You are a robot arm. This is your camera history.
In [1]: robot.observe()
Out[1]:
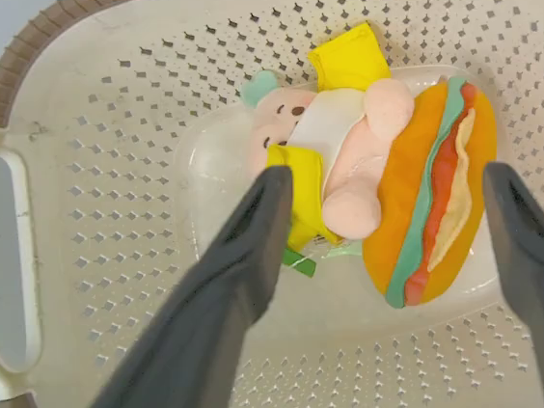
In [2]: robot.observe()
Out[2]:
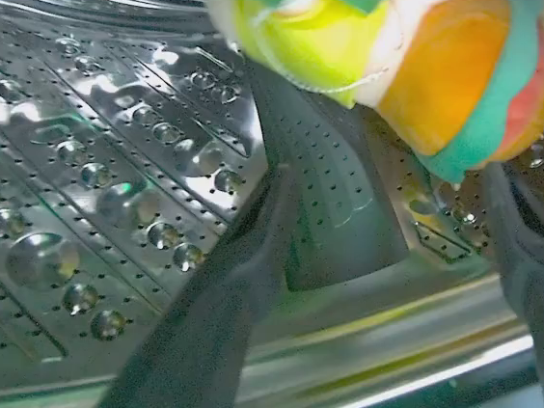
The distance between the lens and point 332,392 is 12.8 cm.
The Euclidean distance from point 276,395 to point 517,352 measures 6.3 cm.
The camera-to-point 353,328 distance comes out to 13.6 cm.
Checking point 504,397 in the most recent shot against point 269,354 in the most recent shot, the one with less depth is point 504,397 in the most recent shot.
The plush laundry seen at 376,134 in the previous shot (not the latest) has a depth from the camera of 27.4 cm.
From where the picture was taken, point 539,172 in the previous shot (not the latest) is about 26.8 cm away.
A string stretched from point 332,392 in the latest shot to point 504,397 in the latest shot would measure 4.4 cm.
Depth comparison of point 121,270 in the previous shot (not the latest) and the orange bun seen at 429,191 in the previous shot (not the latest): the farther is point 121,270 in the previous shot (not the latest).
